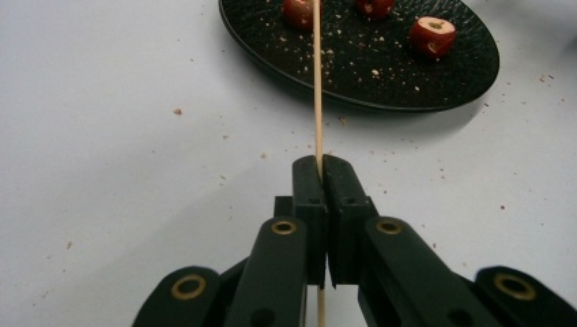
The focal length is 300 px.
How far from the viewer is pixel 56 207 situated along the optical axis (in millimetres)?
129

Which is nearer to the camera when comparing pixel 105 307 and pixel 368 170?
pixel 105 307

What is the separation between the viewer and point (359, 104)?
16.1 cm

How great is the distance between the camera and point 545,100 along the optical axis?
0.747ft

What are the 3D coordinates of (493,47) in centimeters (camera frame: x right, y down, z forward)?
(15.3, -8.7, 21.9)

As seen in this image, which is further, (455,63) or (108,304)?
(455,63)

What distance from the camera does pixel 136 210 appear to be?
133mm

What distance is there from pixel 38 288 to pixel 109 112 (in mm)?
91

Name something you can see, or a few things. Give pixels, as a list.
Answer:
- skewer [316, 82]

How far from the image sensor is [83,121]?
156 mm

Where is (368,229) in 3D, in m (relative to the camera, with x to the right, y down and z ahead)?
(0.019, 0.016, 0.070)

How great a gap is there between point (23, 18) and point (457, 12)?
0.325 metres

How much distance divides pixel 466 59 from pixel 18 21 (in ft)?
1.017

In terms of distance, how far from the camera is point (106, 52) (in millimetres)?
189

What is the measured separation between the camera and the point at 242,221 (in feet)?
0.451

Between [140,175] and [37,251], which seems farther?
[140,175]

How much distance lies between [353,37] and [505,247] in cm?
16.9

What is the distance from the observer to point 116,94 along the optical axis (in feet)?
0.557
